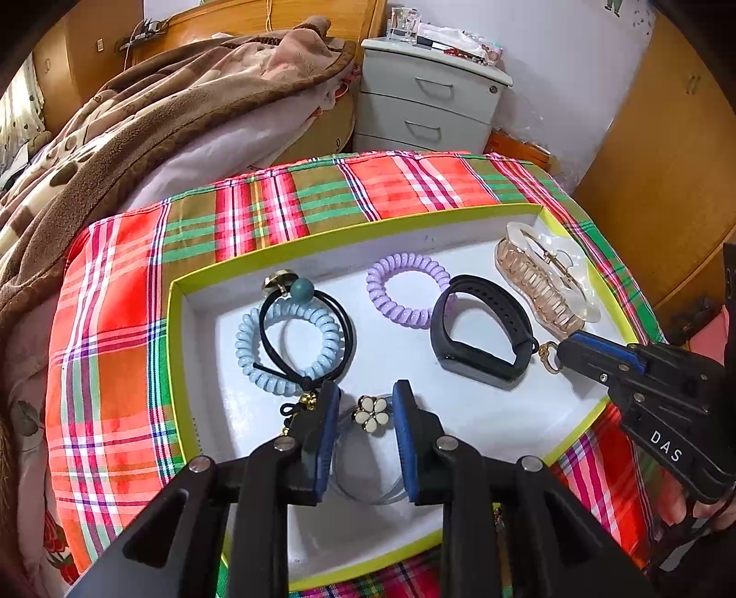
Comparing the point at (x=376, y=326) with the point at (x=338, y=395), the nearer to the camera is the point at (x=338, y=395).
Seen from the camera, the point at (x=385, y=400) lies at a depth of 4.8 inches.
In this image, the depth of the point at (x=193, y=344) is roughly 5.2 inches.
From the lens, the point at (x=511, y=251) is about 6.6 inches away.
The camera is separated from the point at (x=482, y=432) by 5.2 inches.
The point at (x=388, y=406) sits 5.1 inches from the camera.
